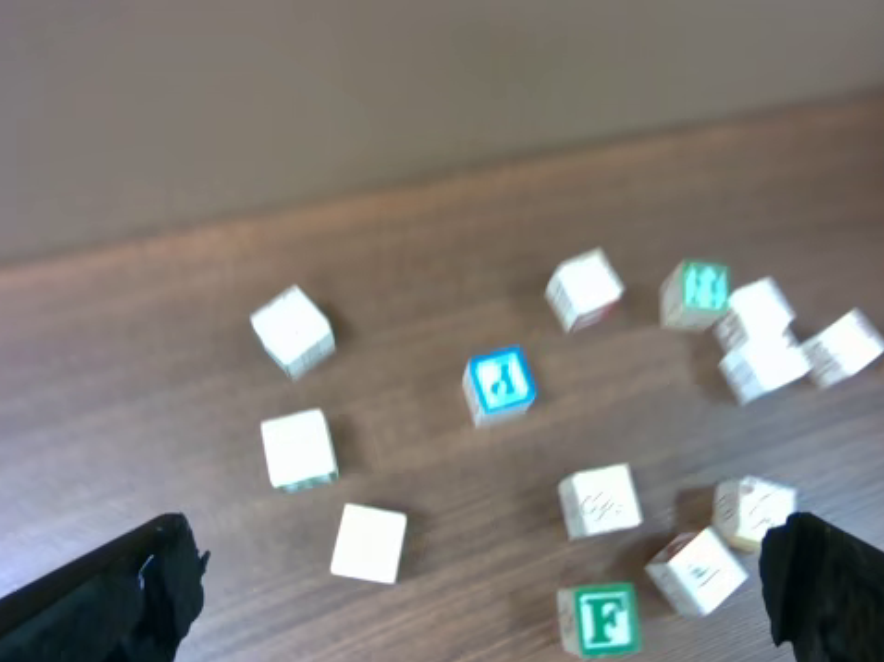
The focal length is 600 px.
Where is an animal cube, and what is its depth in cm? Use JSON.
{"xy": [587, 287], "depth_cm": 35.0}
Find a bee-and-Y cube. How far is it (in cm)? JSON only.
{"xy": [598, 498], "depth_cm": 30.2}
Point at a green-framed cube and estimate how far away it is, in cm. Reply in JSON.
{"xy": [598, 607], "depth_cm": 28.2}
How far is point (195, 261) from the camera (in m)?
0.35
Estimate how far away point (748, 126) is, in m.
0.46
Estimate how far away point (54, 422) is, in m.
0.31
